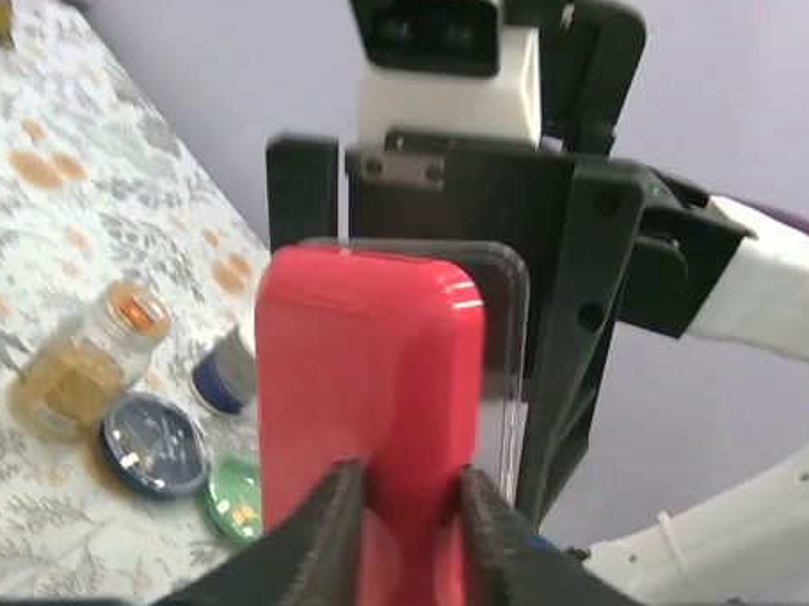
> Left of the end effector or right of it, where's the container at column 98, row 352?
Left
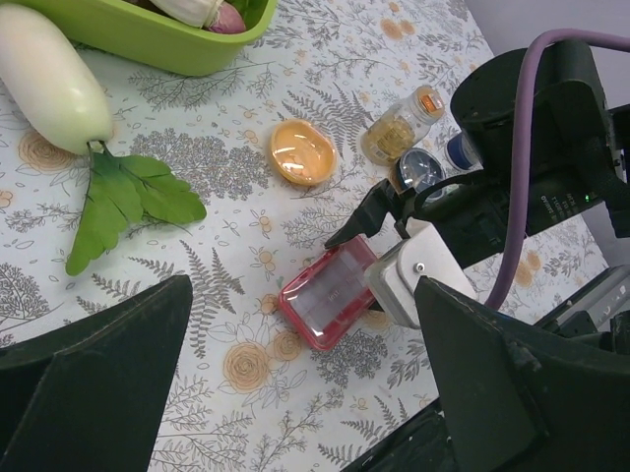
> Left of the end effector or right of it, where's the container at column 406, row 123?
Right
